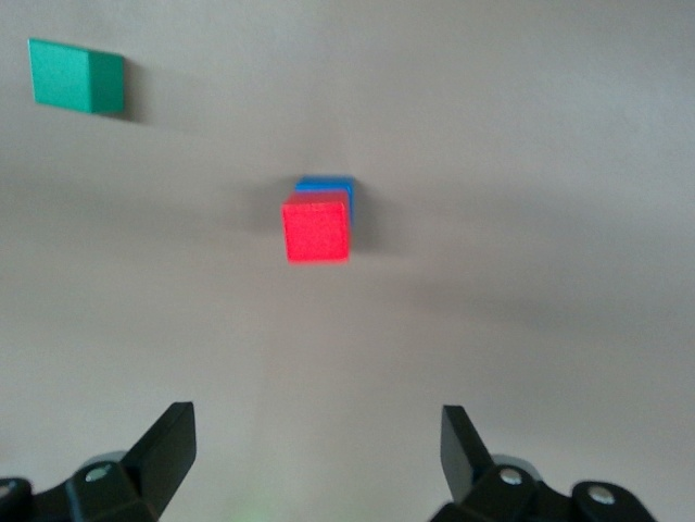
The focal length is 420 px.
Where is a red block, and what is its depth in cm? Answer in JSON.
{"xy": [315, 216], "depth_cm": 32.9}
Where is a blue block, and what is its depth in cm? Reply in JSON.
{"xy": [310, 184], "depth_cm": 38.1}
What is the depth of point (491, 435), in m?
0.52
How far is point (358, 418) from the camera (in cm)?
51.9
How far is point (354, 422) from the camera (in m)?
0.52
